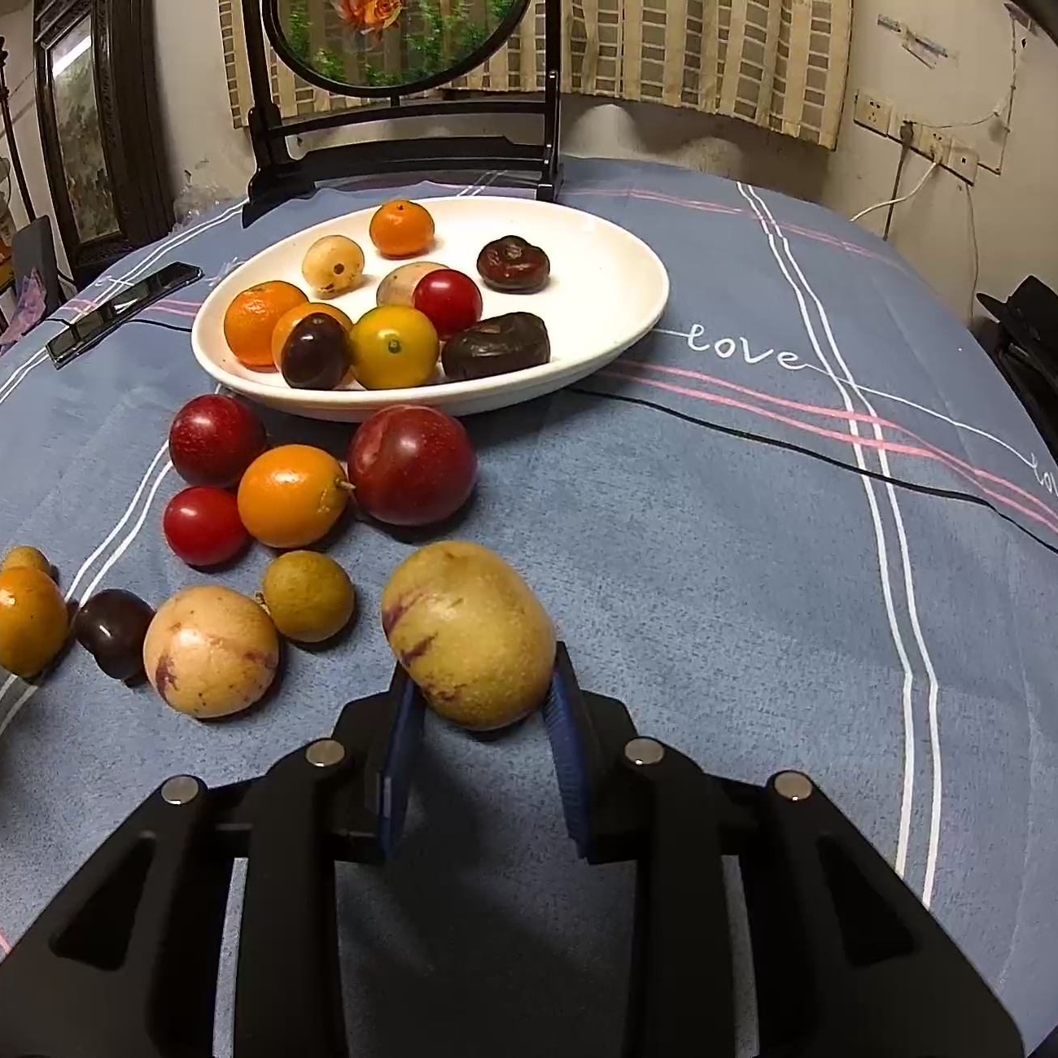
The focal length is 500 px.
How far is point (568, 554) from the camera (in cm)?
15.5
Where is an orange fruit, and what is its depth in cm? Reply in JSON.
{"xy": [291, 497], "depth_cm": 14.6}
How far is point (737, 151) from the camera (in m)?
0.73
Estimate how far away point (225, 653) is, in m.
0.11
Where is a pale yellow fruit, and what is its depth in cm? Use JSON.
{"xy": [468, 630], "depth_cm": 9.5}
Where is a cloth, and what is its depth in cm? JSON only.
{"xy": [776, 608], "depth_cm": 13.8}
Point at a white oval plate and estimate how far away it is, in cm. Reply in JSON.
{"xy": [604, 295], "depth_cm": 24.8}
